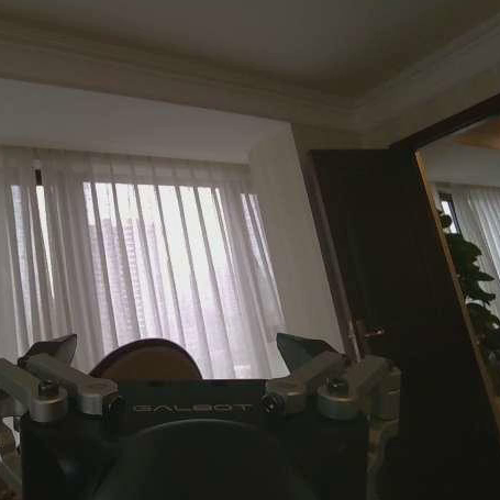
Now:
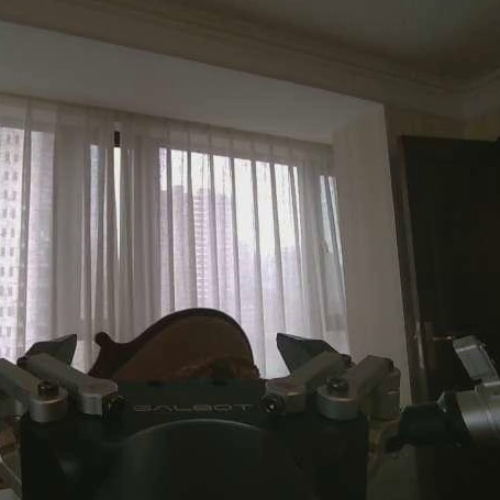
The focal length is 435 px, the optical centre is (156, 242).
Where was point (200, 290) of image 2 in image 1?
[141, 320]
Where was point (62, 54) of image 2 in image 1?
out of view
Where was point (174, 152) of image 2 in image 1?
[98, 185]
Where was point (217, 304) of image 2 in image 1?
[159, 332]
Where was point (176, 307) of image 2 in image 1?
[119, 340]
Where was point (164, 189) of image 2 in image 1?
[92, 223]
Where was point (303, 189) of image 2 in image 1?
[227, 209]
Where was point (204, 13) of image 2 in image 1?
[114, 47]
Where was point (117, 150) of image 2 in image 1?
[39, 188]
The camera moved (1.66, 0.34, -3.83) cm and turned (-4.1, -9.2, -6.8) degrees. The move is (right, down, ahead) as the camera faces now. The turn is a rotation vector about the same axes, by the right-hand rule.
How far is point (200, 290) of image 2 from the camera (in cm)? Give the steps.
Same point in image 1: (141, 320)
Lens distortion: small
Corrected for the turn = (141, 320) rotated by (4.1, 9.2, 6.8) degrees = (204, 290)
Parallax in x = 204 − 200 = 4 px, too small to triangulate
Depth ≈ 288.0 cm
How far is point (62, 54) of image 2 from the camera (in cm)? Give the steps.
Same point in image 1: out of view, so can't triangulate
Depth ≈ 198.0 cm
